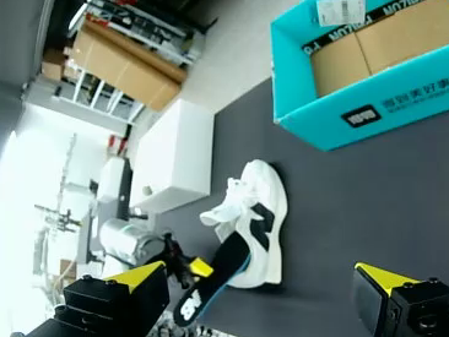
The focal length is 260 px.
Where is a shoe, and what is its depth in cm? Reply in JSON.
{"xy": [253, 211], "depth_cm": 53.7}
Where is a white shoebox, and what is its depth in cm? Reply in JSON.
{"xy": [171, 175], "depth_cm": 70.3}
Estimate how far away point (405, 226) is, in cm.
37.3
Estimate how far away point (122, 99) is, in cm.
467.7
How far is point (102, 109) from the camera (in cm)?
438.4
